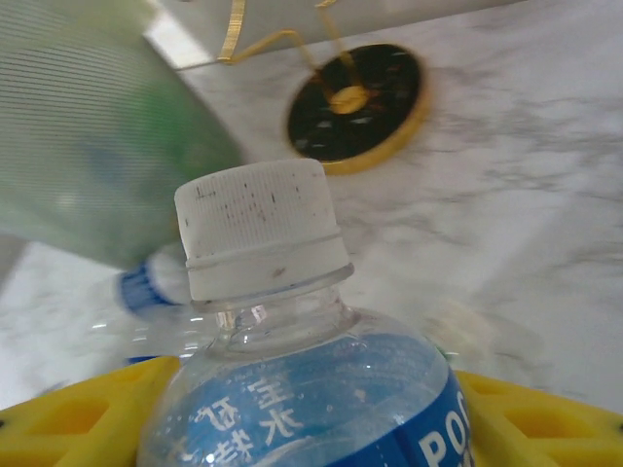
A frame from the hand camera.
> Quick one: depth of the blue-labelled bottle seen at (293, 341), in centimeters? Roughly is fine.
6 centimeters
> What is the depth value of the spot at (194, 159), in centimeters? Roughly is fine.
37 centimeters
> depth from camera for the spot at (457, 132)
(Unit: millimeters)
336 millimeters
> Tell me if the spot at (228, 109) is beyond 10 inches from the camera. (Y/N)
Y
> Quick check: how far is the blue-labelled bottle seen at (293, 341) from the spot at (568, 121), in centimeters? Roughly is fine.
33 centimeters
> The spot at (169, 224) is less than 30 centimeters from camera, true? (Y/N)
N
